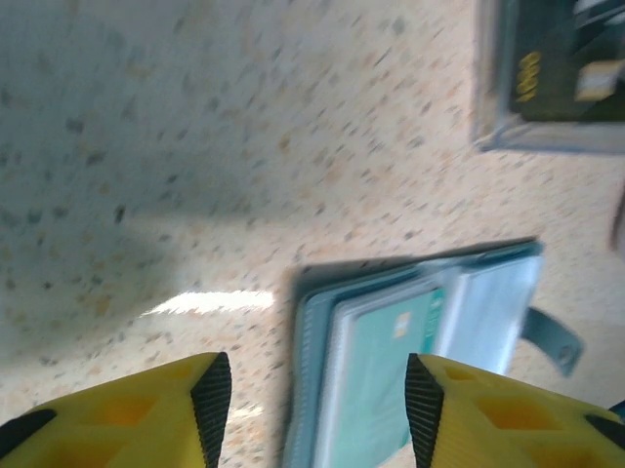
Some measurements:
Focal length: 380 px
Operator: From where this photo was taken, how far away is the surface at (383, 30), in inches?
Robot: approx. 4.5 in
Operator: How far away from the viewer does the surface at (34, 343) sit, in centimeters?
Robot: approx. 9.2 cm
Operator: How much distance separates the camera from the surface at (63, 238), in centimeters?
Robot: approx. 8.8 cm
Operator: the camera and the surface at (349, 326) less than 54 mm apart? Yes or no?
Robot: no
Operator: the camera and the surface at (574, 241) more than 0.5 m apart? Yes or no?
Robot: no
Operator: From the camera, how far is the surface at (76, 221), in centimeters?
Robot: approx. 8.8 cm
